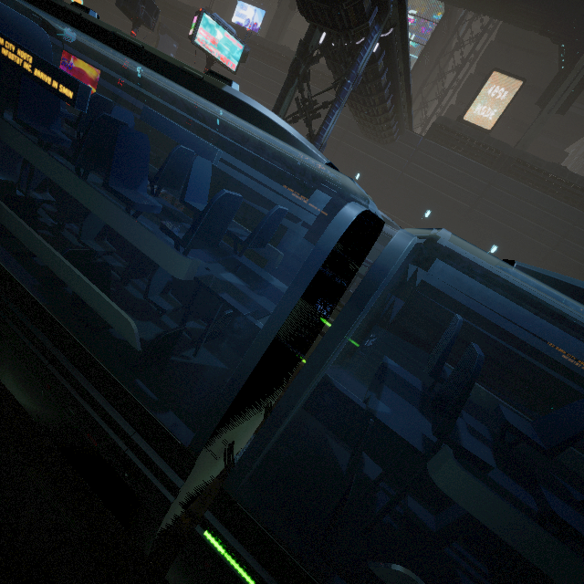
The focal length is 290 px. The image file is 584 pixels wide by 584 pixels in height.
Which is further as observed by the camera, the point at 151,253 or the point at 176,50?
the point at 176,50

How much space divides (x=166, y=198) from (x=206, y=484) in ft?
49.0

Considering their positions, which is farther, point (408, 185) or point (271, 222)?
point (408, 185)

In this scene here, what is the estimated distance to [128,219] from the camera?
298 cm

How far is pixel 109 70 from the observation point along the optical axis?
34.4 m

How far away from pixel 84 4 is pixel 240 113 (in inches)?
2002

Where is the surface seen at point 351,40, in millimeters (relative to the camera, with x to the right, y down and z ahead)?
(2400, -10096, 11727)

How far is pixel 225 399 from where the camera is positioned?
253 centimetres

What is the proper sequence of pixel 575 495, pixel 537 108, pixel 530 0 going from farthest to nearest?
pixel 537 108 → pixel 530 0 → pixel 575 495

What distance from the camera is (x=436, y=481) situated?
2.14m

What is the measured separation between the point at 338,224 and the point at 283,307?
31.1 inches

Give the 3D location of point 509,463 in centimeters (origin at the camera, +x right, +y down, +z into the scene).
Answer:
(242, 190, 325)

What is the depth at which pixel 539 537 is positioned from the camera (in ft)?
6.23

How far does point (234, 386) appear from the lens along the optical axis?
2504 mm

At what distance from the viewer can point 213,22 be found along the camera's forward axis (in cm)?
1473

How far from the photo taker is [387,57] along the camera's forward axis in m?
13.8

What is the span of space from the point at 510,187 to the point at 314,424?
955 inches

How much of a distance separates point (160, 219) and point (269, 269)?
524cm

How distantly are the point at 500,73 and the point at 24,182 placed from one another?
98.3 feet

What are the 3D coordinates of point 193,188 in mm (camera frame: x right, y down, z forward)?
(-1531, -1617, 4559)

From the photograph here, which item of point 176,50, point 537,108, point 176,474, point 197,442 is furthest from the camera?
point 176,50

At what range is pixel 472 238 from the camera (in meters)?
22.5

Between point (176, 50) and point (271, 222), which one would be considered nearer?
point (271, 222)
